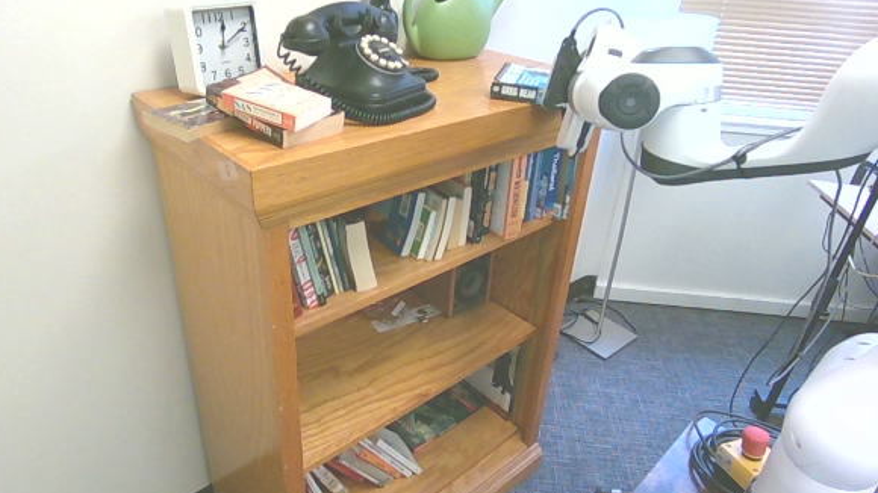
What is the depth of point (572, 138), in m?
0.918
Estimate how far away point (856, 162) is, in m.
0.643
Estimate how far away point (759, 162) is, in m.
0.707
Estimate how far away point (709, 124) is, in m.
0.761
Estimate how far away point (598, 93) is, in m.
0.742
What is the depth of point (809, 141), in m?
0.651
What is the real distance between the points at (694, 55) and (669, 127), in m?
0.091
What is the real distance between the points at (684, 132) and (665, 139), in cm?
2.5
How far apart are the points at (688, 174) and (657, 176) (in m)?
0.038
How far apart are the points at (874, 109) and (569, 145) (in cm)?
39.3
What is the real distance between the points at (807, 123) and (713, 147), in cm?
12.3
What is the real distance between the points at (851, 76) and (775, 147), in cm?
11.4
